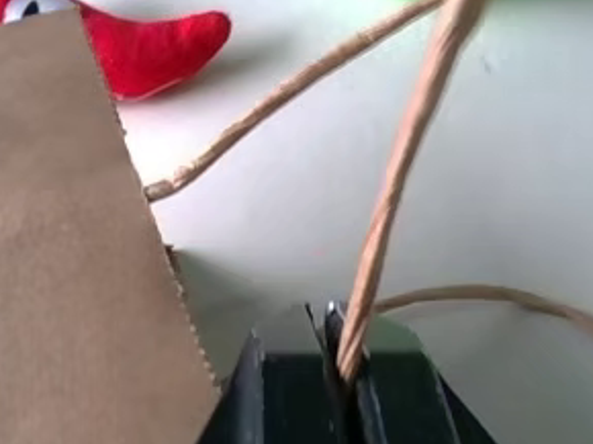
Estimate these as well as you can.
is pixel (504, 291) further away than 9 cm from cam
yes
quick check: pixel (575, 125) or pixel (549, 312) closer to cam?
pixel (549, 312)
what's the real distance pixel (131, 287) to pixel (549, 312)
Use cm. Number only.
11
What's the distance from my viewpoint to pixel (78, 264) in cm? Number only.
13
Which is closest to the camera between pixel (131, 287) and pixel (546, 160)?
pixel (131, 287)
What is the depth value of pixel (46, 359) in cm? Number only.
12
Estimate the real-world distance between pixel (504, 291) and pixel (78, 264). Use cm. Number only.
11
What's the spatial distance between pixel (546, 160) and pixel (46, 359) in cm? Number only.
16
